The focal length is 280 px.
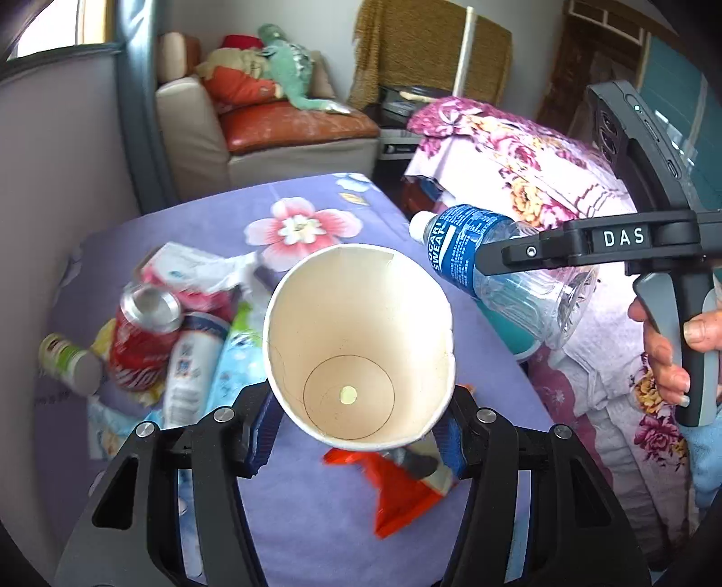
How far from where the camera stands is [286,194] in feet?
1.441

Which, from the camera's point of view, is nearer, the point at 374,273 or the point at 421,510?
the point at 374,273

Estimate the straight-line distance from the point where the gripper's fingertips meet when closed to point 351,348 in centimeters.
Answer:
0.9

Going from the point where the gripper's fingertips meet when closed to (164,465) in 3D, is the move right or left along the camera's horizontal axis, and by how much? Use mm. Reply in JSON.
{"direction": "left", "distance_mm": 56}

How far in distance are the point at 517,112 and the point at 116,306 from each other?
125.45 inches

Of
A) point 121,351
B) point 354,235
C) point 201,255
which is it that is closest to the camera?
point 121,351

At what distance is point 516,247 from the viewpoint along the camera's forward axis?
126 mm

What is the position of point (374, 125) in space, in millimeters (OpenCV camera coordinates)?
(92, -720, 1035)

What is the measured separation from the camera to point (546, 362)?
528 millimetres

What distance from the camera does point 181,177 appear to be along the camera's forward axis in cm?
81.3

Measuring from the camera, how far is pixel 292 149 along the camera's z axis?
943 mm

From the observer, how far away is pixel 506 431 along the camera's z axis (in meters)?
0.066

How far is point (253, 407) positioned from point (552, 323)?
6.33 inches

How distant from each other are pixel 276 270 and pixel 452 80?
76.72 inches

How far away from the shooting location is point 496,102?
158.6 centimetres

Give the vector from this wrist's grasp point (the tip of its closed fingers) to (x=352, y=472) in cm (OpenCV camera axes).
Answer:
(0.0, 11.8, 7.1)

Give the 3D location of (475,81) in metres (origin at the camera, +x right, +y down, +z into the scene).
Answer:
(0.877, -1.517, 1.415)

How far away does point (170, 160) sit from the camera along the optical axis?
0.744 m

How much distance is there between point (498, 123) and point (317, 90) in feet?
3.275

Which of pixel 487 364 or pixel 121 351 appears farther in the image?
pixel 487 364

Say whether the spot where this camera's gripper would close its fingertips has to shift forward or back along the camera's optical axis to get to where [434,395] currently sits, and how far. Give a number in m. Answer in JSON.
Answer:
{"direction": "back", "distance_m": 0.040}

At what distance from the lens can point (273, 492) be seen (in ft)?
0.595

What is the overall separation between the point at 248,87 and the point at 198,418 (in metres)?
1.310

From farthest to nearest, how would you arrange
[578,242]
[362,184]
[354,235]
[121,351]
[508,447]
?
[362,184] → [354,235] → [121,351] → [578,242] → [508,447]

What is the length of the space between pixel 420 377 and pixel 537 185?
61.3 cm

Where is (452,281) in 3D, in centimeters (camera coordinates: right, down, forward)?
(7.0, -0.8, 18.7)

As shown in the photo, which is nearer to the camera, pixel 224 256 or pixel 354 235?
pixel 224 256
